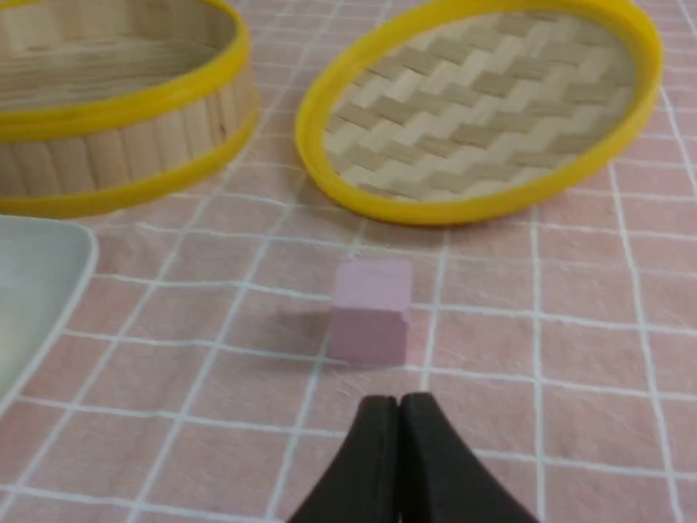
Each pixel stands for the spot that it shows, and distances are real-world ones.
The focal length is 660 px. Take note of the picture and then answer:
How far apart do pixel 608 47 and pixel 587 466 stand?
11.01 inches

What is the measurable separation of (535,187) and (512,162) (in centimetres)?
4.5

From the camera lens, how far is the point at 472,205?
34.8 centimetres

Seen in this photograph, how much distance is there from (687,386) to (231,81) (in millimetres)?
307

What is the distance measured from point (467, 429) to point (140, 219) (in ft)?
0.751

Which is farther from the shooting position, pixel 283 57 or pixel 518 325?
pixel 283 57

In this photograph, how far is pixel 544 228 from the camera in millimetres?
367

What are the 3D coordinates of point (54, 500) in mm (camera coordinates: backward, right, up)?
(-246, -108, -88)

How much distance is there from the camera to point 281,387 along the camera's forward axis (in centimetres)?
28.3

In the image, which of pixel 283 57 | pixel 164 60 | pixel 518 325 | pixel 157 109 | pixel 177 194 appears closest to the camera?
pixel 518 325

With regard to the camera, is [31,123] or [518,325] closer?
[518,325]

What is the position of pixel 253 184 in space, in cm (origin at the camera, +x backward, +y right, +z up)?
(-41.4, -5.9, 4.8)

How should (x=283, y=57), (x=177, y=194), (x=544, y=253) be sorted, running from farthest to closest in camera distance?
1. (x=283, y=57)
2. (x=177, y=194)
3. (x=544, y=253)

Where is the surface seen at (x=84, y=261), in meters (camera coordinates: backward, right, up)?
(-0.321, -0.126, 0.000)

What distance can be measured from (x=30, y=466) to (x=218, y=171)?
0.724 feet

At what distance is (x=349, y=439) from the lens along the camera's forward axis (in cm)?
9.7

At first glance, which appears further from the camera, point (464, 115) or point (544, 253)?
point (464, 115)

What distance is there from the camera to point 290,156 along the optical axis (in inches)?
17.31

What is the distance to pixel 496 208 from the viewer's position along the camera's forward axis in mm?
345

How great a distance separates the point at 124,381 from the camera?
29.1 cm

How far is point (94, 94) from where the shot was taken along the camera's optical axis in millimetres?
459

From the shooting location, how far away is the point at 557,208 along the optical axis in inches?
15.05

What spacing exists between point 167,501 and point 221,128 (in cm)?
24.9
